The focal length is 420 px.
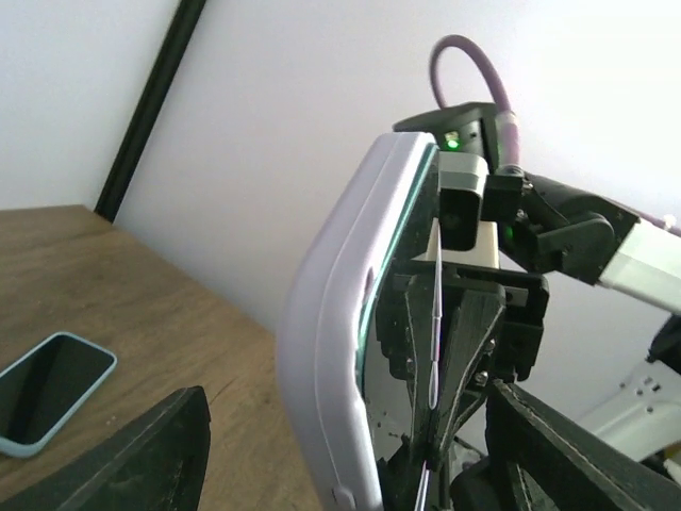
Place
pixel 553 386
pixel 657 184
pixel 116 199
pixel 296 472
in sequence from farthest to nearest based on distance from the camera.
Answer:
pixel 116 199 > pixel 553 386 > pixel 657 184 > pixel 296 472

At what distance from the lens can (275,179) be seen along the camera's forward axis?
2.499ft

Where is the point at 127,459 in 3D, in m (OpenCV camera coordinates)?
(-0.033, 0.030, 0.062)

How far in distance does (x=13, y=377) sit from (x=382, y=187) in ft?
1.562

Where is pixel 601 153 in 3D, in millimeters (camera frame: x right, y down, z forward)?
(395, -162, 634)

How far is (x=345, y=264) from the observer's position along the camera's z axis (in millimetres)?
60

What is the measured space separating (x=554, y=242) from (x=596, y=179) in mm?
466

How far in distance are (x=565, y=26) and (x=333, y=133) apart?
38.8 cm

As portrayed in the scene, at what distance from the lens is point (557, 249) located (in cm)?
27.2

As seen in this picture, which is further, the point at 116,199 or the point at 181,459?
the point at 116,199

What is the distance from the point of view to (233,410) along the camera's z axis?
0.532 metres

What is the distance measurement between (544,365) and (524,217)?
52.4cm

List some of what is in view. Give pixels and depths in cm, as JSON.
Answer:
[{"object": "case", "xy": [335, 351], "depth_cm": 5.7}, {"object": "pale-blue-rimmed phone", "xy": [48, 389], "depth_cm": 40.7}]

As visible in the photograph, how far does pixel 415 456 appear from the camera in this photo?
149 mm

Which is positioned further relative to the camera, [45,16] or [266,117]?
[266,117]

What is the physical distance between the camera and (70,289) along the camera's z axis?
564 mm

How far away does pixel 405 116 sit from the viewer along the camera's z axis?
0.691m

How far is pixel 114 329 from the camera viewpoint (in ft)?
1.782
